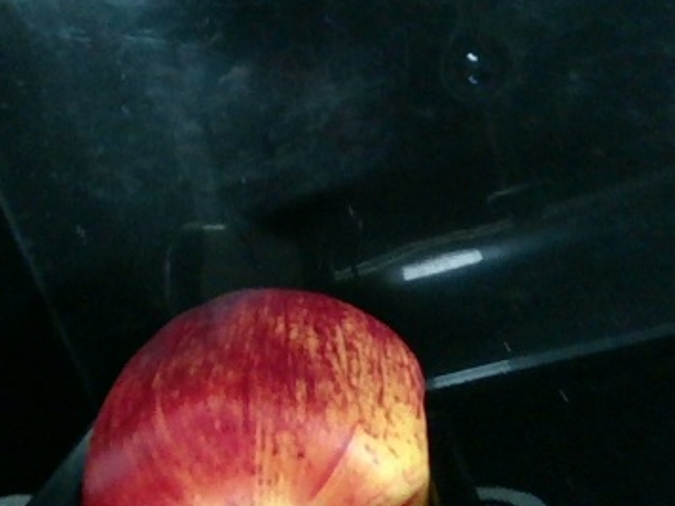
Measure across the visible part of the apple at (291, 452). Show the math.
True size ≈ 5.8 cm
Edges: (88, 452), (429, 452)
Size in the image = 429 - 88 = 341 px
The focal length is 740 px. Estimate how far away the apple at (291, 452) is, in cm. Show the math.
Distance = focal length × true size / size in the image = 740 × 5.8 / 341 = 12.6 cm
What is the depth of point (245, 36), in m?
0.21
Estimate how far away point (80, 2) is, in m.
0.20
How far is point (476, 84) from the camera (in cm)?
21.5
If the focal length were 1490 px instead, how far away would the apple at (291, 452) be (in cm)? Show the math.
Distance = focal length × true size / size in the image = 1490 × 5.8 / 341 = 25.3 cm
